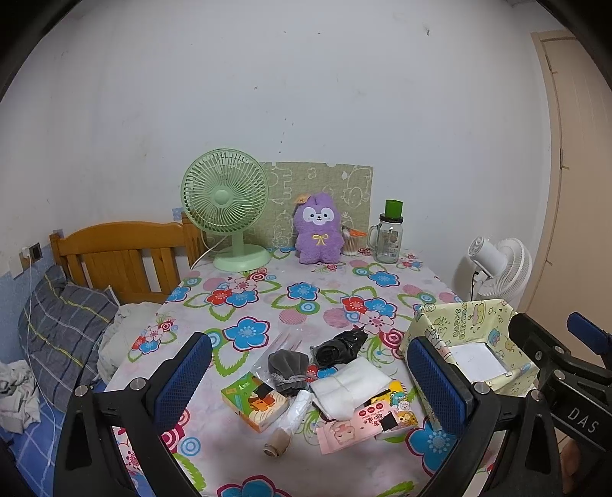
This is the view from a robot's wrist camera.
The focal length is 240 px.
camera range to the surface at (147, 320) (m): 0.522
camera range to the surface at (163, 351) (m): 0.333
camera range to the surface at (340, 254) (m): 0.747
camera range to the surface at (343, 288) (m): 0.553
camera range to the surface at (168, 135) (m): 0.601
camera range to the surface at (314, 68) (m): 0.551
